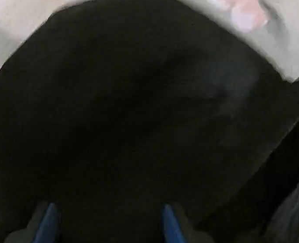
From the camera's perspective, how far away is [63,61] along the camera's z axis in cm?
14.4

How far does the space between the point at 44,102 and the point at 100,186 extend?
52 mm

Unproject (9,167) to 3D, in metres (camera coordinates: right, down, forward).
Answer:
(-0.069, 0.023, 0.120)

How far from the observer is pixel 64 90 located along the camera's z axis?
138mm

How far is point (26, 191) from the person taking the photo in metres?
0.117

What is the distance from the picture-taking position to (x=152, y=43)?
15.0 centimetres

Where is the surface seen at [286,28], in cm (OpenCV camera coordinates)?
(22.2, -15.0, 37.9)

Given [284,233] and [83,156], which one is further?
[284,233]

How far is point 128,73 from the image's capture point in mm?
147

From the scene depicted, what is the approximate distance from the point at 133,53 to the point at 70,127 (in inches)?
2.10

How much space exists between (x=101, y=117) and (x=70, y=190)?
42 mm

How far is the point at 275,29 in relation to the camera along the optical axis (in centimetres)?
35.5

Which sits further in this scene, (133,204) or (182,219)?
(133,204)

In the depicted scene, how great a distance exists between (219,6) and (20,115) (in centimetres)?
28.3

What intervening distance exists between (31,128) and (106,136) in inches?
1.53

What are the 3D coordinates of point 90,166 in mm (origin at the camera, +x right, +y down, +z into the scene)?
(-29, 22, 130)

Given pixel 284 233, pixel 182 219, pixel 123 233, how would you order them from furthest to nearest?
pixel 284 233, pixel 123 233, pixel 182 219

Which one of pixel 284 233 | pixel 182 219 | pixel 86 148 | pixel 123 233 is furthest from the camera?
pixel 284 233

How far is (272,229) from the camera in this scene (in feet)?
0.607

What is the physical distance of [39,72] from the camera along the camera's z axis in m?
0.138

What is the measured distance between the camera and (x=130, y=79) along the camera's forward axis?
147mm

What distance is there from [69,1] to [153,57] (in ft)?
0.422
